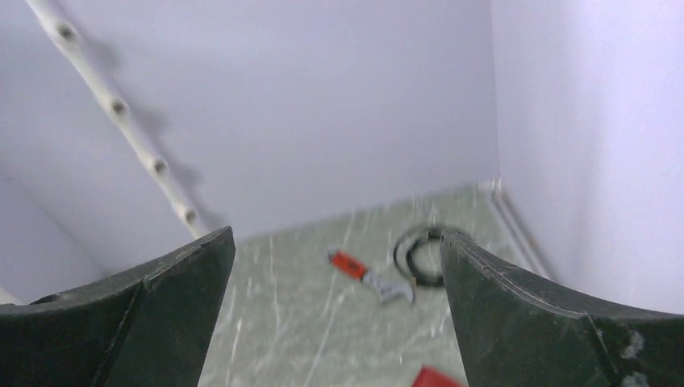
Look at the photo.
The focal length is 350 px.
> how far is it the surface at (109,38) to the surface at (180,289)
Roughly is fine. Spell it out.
eighty-one centimetres
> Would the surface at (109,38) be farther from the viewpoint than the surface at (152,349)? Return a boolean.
true
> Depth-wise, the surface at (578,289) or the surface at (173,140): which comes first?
the surface at (578,289)
